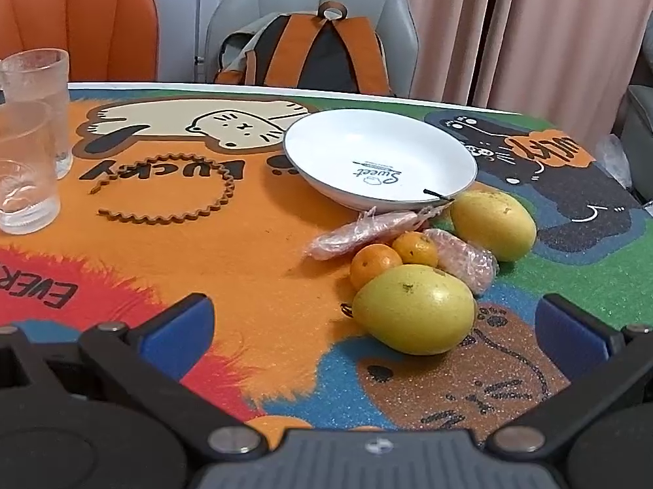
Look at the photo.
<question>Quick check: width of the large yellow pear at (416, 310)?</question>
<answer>Somewhere near 77 millimetres.</answer>
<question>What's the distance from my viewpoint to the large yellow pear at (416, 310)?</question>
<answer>That's 304 millimetres.</answer>
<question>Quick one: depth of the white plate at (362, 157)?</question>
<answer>Maybe 563 millimetres.</answer>
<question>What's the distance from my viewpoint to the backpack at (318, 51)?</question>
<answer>Its depth is about 976 millimetres.</answer>
